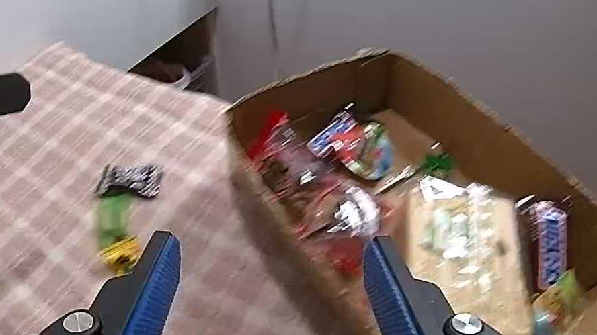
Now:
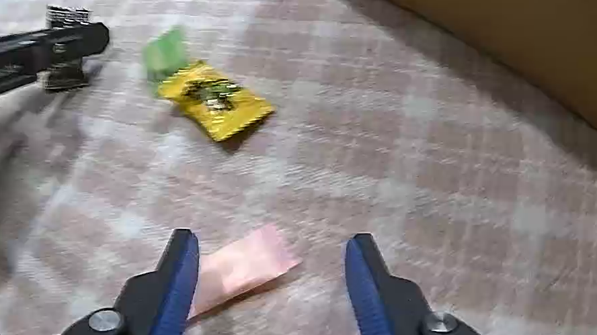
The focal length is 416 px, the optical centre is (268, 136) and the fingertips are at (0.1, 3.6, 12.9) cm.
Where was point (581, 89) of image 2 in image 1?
out of view
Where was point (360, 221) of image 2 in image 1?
out of view
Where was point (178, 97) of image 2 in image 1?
[112, 261]
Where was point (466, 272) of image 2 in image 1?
out of view
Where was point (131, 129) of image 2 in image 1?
[77, 268]
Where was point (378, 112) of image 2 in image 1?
[231, 313]
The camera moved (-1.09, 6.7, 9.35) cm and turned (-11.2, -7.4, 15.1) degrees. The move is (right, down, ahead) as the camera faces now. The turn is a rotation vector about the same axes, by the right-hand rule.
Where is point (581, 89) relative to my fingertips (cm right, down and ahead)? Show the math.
Same point in image 1: out of view, so can't triangulate
Estimated depth: about 11.4 cm
Right of the camera: about 11.0 cm
Down from the camera: about -1.7 cm
From the fingertips = (right, down, depth) - fingertips = (11.0, -1.7, 11.4) - (0.1, 3.6, 12.9) = (10.9, -5.3, -1.5) cm
Between the fingers? no
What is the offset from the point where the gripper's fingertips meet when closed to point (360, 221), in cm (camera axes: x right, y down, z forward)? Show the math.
Same point in image 1: out of view, so can't triangulate
Estimated depth: about 13.3 cm
Right of the camera: about 3.1 cm
Down from the camera: about 2.8 cm
From the fingertips = (right, down, depth) - fingertips = (3.1, 2.8, 13.3) - (0.1, 3.6, 12.9) = (3.0, -0.8, 0.4) cm
Between the fingers? maybe
